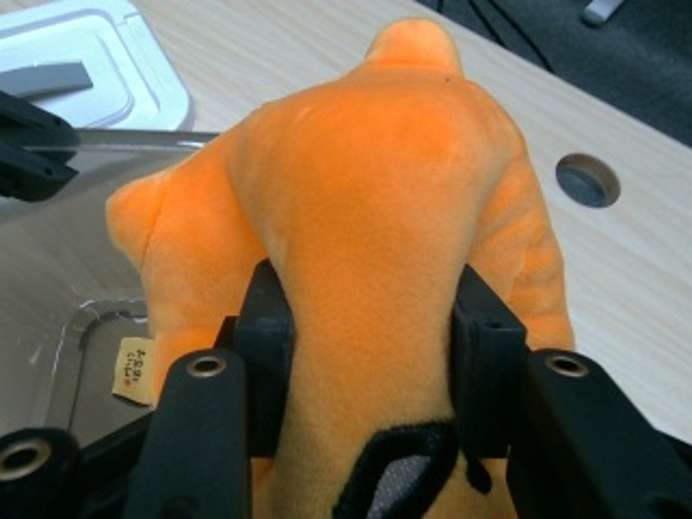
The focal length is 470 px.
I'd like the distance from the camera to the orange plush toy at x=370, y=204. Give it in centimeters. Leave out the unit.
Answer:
7.7
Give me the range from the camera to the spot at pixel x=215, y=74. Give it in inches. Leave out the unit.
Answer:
14.3
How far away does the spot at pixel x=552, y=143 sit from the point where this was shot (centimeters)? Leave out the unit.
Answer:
37.5
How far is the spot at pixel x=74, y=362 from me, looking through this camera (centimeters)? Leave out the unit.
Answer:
25.8
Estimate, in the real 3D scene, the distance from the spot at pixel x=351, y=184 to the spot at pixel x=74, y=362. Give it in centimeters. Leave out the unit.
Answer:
24.9
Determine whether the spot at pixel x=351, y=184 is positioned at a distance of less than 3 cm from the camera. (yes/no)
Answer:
No
